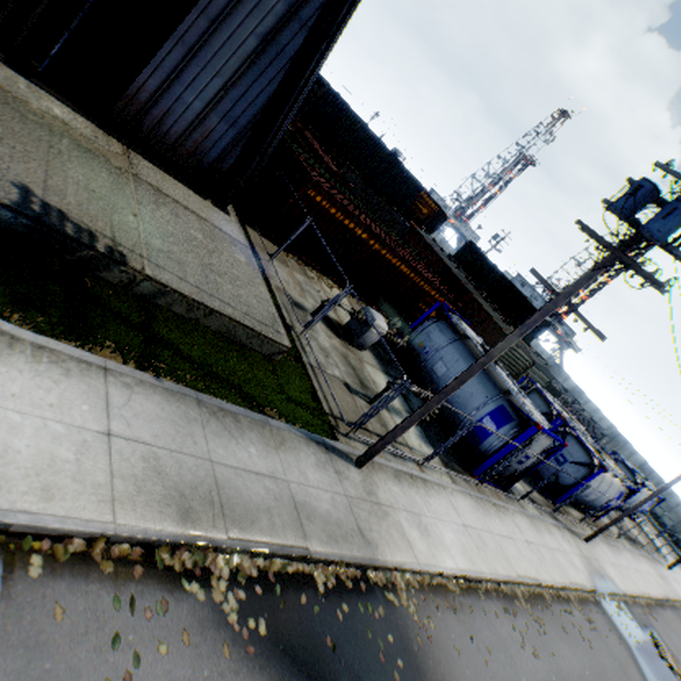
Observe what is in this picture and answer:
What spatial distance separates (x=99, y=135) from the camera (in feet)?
43.0

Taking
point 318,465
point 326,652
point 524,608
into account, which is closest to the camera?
point 326,652

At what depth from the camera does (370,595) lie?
10.2 metres

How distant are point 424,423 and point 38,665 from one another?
15.3 metres

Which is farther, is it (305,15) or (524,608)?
(524,608)

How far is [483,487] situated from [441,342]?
5.77m

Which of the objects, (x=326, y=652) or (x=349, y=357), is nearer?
(x=326, y=652)

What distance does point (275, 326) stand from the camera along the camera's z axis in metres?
13.5

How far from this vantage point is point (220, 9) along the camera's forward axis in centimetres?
1274

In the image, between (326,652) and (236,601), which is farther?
(326,652)

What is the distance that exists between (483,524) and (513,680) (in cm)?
498

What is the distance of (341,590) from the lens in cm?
964

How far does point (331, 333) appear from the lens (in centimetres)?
1826

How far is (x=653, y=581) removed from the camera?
32123 millimetres

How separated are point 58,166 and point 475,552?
1395cm

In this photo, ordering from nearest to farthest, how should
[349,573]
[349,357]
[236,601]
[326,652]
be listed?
[236,601], [326,652], [349,573], [349,357]

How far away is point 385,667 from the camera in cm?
920

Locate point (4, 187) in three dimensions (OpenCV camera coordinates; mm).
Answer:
(-5688, -2605, 8542)

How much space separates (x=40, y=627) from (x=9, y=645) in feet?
1.07

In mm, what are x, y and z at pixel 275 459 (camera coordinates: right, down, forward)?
(-1259, 2244, 10392)

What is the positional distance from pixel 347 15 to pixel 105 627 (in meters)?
14.5

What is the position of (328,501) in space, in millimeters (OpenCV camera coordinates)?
(-255, 3159, 10823)

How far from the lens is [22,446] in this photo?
20.9 ft
